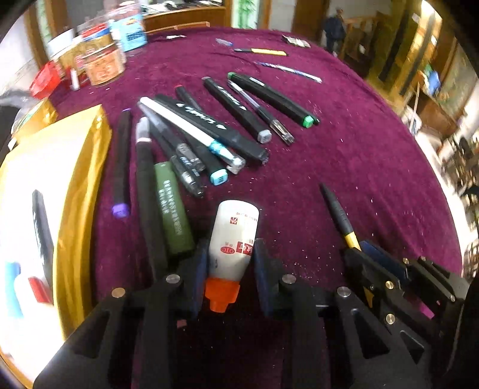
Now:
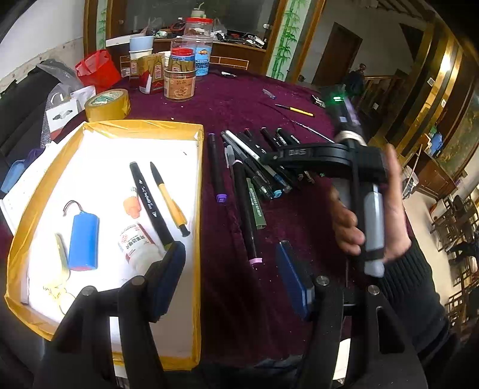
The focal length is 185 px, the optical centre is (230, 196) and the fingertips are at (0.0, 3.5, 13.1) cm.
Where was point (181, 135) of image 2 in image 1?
[78, 128]
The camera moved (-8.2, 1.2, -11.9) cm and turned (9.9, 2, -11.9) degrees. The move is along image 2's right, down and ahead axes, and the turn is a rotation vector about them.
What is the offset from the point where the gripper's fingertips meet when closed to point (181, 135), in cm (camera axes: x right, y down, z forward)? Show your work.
In image 1: (78, 128)
Lens distortion: too large to triangulate
Estimated depth: about 29.0 cm
Right of the camera: about -8.2 cm
Down from the camera: about -10.2 cm
Offset = (right, down, depth) - fingertips = (-8.2, -10.2, 29.0) - (0.0, 3.5, 13.1) = (-8.2, -13.7, 15.9) cm
If I closed now, would that point be between the fingertips? no
